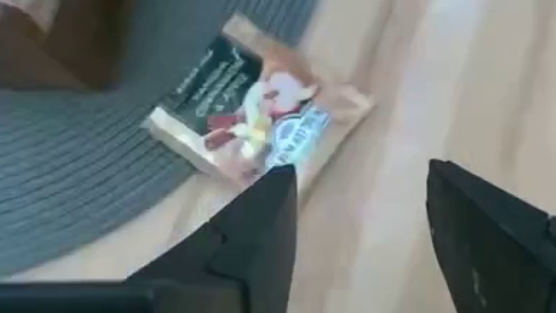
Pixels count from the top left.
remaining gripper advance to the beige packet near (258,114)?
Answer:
That'd be 106 mm.
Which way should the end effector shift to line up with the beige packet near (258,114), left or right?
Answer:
Going by the photo, left.
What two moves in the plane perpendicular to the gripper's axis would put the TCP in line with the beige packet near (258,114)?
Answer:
It's 37 mm left and 29 mm down in the gripper's frame.
